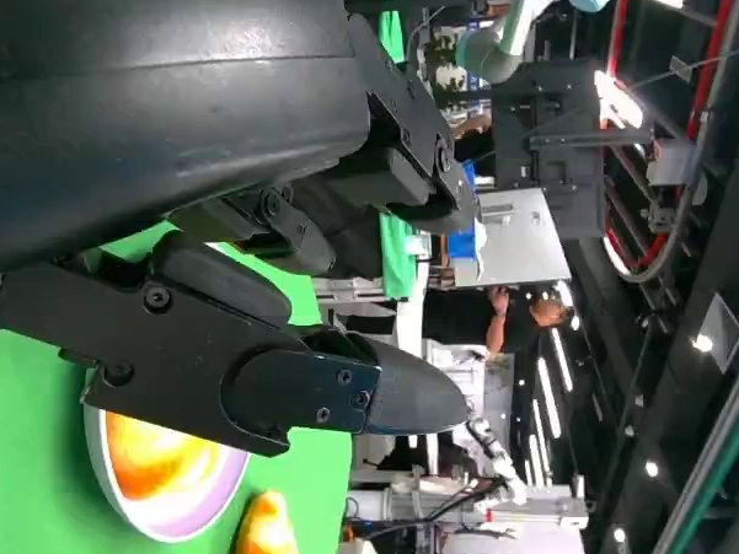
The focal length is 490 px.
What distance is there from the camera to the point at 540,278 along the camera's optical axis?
1518 mm

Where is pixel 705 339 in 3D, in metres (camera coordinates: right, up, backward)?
(2.774, -0.521, -3.906)

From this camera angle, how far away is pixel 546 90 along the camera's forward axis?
2.52 m

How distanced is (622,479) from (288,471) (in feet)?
20.05

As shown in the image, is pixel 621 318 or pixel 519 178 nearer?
pixel 519 178

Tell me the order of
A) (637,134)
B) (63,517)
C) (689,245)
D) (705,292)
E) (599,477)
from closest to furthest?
(63,517) → (637,134) → (705,292) → (689,245) → (599,477)

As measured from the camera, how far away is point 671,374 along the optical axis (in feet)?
14.34

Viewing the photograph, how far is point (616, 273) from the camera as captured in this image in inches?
245.90

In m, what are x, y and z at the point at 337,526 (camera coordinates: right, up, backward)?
(-0.048, -0.378, -0.726)

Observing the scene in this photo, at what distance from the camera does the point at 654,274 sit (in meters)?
5.19

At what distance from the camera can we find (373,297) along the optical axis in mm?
1266

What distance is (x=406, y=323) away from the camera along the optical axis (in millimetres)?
1391

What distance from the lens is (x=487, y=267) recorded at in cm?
159.7

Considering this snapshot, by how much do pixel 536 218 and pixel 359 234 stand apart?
88.7cm

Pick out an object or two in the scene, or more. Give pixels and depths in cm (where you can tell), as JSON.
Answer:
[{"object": "person", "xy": [533, 315]}, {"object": "plate", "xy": [219, 490], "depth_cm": 35.8}]

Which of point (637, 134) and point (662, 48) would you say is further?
point (662, 48)

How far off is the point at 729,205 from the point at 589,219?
2.23m

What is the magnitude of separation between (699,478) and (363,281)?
3802 mm
